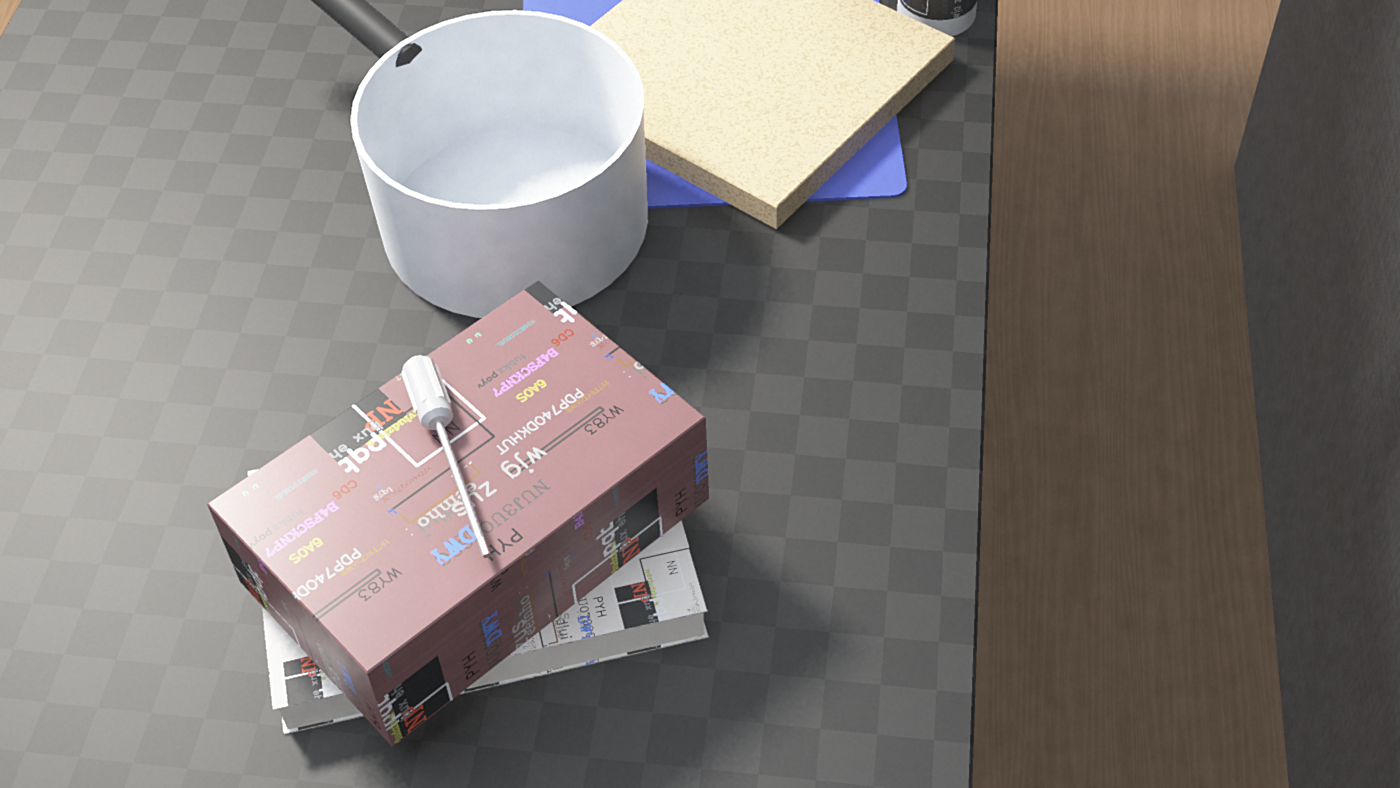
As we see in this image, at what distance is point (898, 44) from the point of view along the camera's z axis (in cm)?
116.9

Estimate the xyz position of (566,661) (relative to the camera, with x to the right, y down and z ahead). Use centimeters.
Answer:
(-6.8, 13.6, 90.3)

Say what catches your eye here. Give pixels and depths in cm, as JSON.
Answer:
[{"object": "screwdriver", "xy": [437, 418], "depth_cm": 87.2}]

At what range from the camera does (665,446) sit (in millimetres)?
873

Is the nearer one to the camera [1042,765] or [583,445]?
[583,445]

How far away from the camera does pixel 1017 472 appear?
183.2 centimetres

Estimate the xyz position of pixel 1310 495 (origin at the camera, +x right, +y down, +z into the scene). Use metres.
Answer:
(0.553, 0.092, 1.609)

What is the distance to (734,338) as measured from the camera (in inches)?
41.05

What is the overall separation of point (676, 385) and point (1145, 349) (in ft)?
3.401

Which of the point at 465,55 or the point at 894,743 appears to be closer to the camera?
the point at 894,743

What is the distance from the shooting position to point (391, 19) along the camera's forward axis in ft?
4.053

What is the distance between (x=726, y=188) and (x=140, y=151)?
1.269 feet

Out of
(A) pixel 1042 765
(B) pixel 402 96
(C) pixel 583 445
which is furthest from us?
(A) pixel 1042 765

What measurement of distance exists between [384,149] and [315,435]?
267 mm

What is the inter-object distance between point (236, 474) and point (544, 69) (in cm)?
32.0

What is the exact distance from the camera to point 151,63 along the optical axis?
1213 mm

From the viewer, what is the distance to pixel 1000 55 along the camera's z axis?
7.346 ft

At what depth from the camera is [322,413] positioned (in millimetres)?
1016
